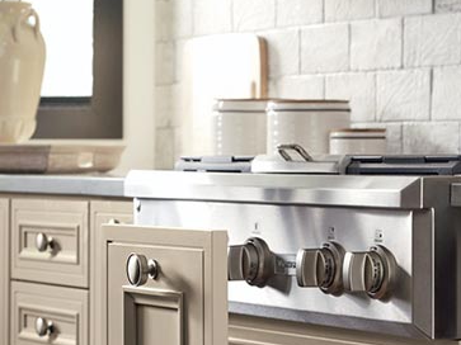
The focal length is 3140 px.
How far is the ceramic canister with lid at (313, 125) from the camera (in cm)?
513.7
